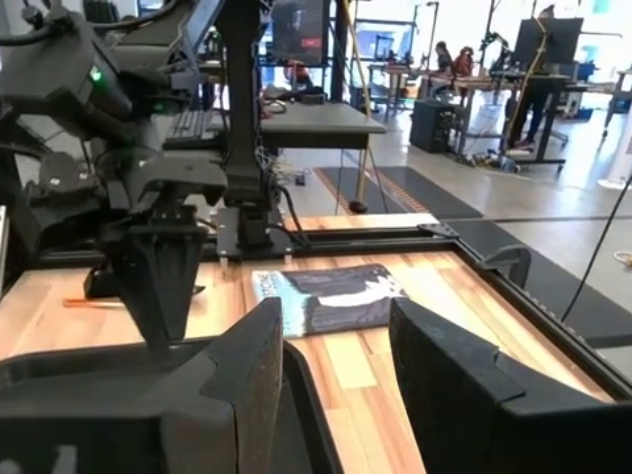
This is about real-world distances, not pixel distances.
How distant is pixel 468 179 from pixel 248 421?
4291 mm

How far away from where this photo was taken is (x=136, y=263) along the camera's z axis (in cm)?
29.2

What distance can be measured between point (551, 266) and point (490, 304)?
7.257 feet

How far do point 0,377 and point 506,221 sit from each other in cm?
322.3

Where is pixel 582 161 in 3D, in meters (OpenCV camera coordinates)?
(3.006, -0.854, 4.867)

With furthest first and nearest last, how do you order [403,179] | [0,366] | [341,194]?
[403,179], [341,194], [0,366]

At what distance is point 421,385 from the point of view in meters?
0.082

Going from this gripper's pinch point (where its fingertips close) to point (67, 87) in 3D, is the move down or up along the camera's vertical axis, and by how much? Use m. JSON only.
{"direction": "up", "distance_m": 0.112}

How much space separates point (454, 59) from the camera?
15.657 ft

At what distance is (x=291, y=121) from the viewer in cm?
112.7

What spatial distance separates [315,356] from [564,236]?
9.800 ft

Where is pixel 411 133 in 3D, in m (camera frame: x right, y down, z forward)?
(1.139, -1.238, 5.132)

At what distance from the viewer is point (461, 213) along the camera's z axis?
3.230 m

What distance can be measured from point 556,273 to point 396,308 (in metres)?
2.740

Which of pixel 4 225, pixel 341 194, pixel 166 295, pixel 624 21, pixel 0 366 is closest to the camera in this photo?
pixel 166 295

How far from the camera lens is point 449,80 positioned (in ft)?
15.491

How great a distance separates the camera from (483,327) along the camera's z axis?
57.9 cm

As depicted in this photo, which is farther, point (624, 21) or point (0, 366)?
point (624, 21)

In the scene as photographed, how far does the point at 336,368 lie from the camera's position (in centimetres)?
48.9

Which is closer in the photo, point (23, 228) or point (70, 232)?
point (70, 232)

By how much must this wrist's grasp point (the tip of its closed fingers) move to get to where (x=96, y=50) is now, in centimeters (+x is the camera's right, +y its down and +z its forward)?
(-15.4, -14.4, 16.9)

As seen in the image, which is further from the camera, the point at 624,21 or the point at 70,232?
the point at 624,21

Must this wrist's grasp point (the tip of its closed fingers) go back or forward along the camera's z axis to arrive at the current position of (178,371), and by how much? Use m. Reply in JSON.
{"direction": "back", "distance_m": 0.043}

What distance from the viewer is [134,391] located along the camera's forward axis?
428mm

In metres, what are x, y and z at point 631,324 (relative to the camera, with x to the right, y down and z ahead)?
(1.515, 0.421, 2.074)

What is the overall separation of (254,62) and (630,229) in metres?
3.571

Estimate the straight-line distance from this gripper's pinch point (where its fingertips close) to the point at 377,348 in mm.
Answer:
439
